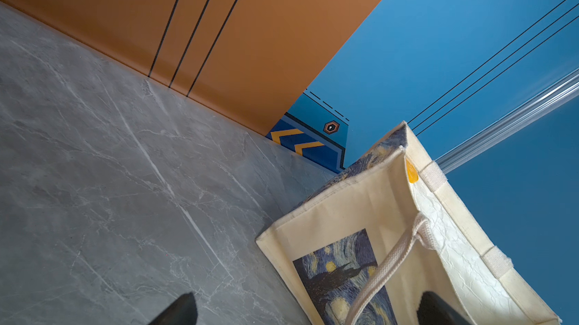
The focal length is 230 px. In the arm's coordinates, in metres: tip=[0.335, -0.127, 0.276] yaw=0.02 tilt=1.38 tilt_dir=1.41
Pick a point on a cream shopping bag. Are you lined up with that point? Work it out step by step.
Cream shopping bag: at (389, 206)
Where the gripper would land if lowered vertically: below the image
Offset right in the image ≈ 0.140 m
Offset up in the image ≈ 0.141 m
Image right, in the arm's axes = (cos(yaw), sin(yaw)) = (cos(0.02), sin(0.02)) = (1.000, 0.020)
Image up, in the arm's axes = (-sin(yaw), cos(yaw)) = (-0.020, 1.000)
Move = offset right × image right + offset up × image up = 0.140 × (1.000, 0.020) + 0.141 × (-0.020, 1.000) = (0.137, 0.144) m
New position = tip + move = (0.335, -0.127) + (0.137, 0.144) = (0.472, 0.017) m
Length of the move = √(0.137² + 0.144²) = 0.199 m
Lined up (within 0.02 m)? 0.199 ≥ 0.02, so no
